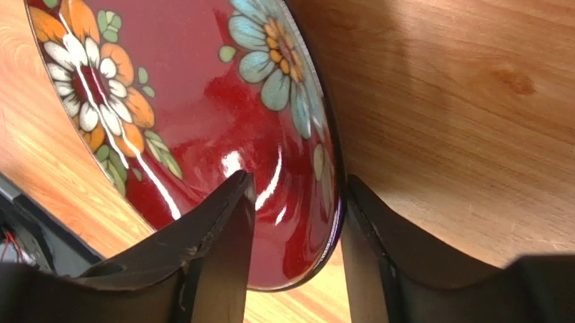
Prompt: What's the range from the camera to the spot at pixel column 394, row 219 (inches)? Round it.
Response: 4 inches

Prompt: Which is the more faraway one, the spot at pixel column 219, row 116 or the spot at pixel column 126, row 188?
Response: The spot at pixel column 126, row 188

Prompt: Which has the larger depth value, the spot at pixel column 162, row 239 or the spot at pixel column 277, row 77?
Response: The spot at pixel column 277, row 77

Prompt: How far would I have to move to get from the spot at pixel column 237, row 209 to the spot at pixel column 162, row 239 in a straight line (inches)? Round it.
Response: 1 inch

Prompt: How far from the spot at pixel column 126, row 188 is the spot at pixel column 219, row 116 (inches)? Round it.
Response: 3 inches

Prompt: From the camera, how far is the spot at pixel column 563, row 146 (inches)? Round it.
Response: 4 inches

